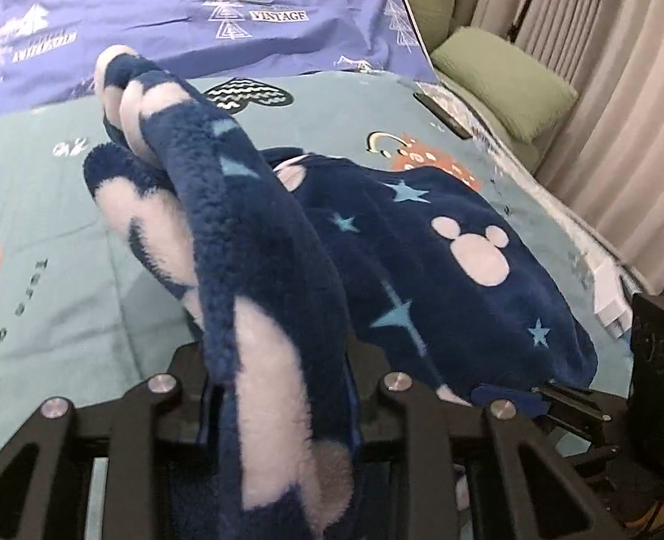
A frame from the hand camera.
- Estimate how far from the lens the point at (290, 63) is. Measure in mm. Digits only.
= 716
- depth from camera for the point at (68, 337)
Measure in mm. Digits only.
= 203
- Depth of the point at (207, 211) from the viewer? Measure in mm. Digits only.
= 96
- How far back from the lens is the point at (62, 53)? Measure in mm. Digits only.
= 481
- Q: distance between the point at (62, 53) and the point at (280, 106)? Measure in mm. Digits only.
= 530
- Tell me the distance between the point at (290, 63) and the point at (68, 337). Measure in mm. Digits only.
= 741
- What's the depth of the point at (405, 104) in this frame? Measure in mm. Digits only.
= 629
